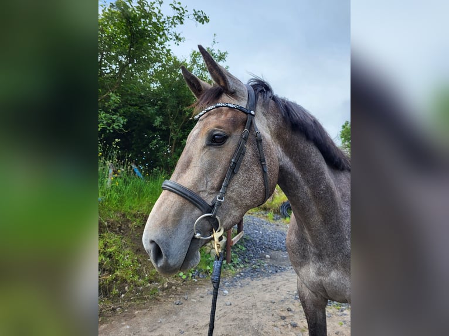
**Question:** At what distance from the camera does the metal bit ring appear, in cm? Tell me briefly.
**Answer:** Estimated at 73.2 centimetres.

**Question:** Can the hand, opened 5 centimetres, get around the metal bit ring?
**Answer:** No

